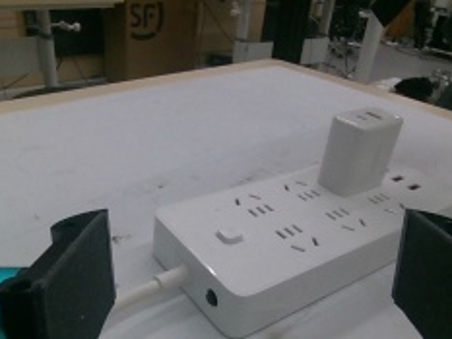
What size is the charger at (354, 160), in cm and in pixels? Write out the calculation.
Physical span ≈ 6.2 cm
Edges: (342, 196), (372, 108)
Span in the image = sqrt((372 - 342)^2 + (196 - 108)^2) = 93 px
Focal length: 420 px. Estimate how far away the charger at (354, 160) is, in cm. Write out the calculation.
Depth = focal length * physical span / span in the image = 420 * 6.2 / 93 = 28.0 cm
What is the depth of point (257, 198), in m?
0.269
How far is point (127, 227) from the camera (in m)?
0.281
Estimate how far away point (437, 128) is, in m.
0.517
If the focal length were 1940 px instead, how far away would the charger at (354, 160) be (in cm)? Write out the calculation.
Depth = focal length * physical span / span in the image = 1940 * 6.2 / 93 = 129.3 cm
